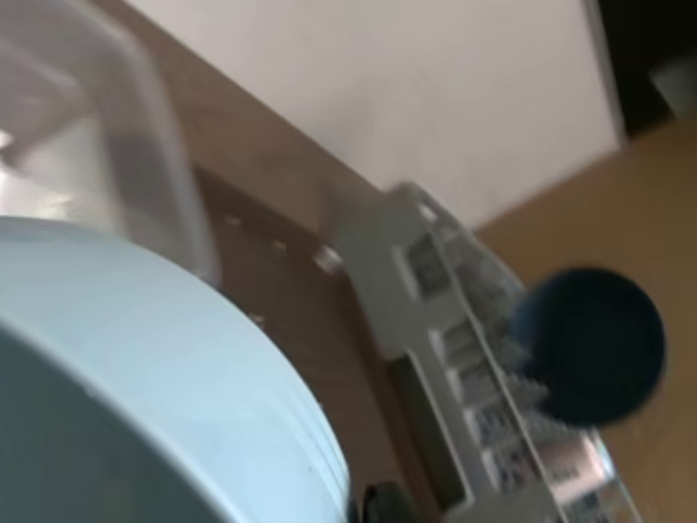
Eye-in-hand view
1. How far away from the viewer does point x=603, y=433 sit?
106.0 centimetres
2. How far away from the viewer does point x=403, y=113 sit?
82.2 centimetres
3. How far away from the viewer does point x=316, y=164 sit?
77.3 centimetres
4. How far away from the viewer does point x=399, y=389 sit?
60.6 centimetres
5. How far away from the viewer does point x=14, y=8 sit?
24.6 centimetres
6. How far away from the viewer does point x=559, y=397 sit?
80.9 centimetres
7. 10 centimetres: is point x=20, y=279 farther than that from the camera?
no
8. Distance between point x=399, y=389 and point x=20, y=279 please
55.9 centimetres
